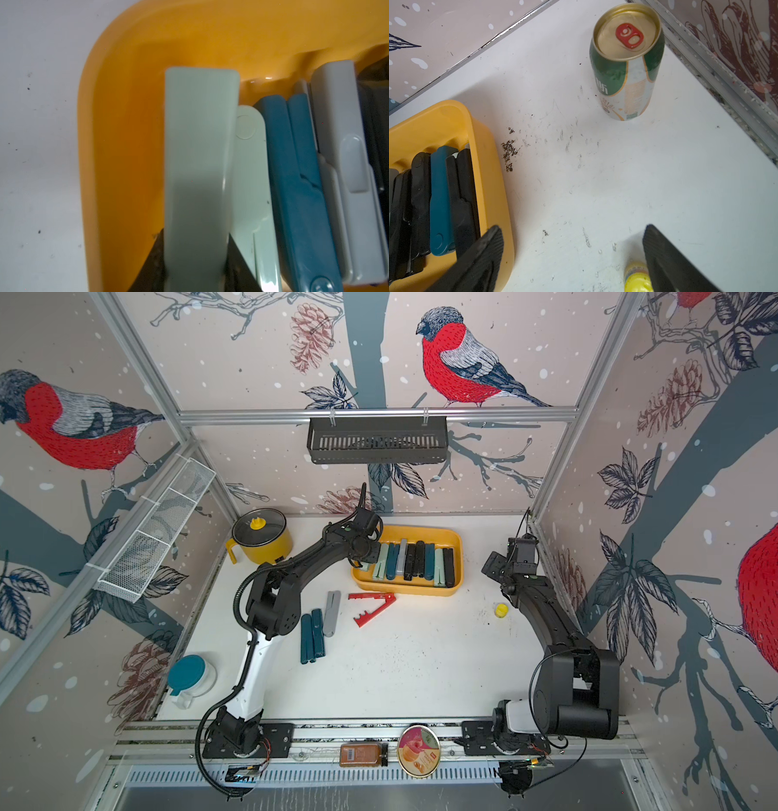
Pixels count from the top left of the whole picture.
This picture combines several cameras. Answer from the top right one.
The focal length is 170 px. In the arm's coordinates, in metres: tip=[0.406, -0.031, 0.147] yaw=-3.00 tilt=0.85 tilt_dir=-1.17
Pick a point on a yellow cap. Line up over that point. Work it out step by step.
Yellow cap: at (638, 279)
Spot straight below the gripper: (603, 216)
Error right in the picture ≈ 0.033 m
Error up in the picture ≈ -0.048 m
Picture right, in the arm's axes = (cos(yaw), sin(yaw)) = (cos(-3.00), sin(-3.00)) = (-0.990, -0.141)
Picture up, in the arm's axes = (-sin(yaw), cos(yaw)) = (0.141, -0.990)
Move = error right × picture right + error up × picture up = 0.033 × (-0.990, -0.141) + (-0.048) × (0.141, -0.990) = (-0.039, 0.043) m
New position = tip + move = (0.406, -0.031) + (-0.039, 0.043) = (0.367, 0.012) m
Length of the move = √((-0.039)² + 0.043²) = 0.058 m
Lined up before moving (within 0.02 m)? 0.058 ≥ 0.02, so no
